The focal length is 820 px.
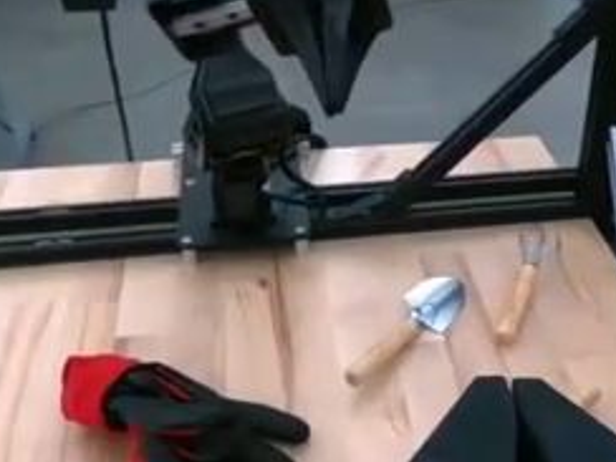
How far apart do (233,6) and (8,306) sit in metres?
0.413

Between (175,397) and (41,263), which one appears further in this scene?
(41,263)

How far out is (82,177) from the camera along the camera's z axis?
94.6 centimetres

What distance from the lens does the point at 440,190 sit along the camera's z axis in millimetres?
863

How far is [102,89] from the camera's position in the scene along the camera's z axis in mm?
3164

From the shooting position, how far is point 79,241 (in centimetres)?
82.8

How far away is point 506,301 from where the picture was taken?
2.362 ft

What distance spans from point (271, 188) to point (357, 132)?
81.26 inches

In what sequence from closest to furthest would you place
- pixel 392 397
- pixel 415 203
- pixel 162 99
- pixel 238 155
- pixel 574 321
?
pixel 392 397, pixel 574 321, pixel 238 155, pixel 415 203, pixel 162 99

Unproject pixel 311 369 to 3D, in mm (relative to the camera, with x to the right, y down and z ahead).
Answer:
(5, 115, 678)

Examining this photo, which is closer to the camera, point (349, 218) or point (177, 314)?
point (177, 314)

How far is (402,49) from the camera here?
11.421 feet

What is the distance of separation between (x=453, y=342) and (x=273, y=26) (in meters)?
0.346

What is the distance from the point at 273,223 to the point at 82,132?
2.202m

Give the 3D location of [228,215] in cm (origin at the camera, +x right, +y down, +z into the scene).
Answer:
(-7.3, -1.3, 81.8)

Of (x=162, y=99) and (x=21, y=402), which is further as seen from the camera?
(x=162, y=99)

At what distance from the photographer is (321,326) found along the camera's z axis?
72.3cm

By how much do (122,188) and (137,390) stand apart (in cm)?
37.6

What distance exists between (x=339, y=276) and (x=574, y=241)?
0.806 feet

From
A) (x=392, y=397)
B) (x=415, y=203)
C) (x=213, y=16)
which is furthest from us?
(x=415, y=203)

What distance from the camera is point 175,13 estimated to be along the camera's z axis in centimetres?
47.2

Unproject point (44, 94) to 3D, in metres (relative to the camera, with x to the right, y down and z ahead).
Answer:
(-0.920, -0.479, 3.127)

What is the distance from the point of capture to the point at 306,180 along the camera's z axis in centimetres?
87.0
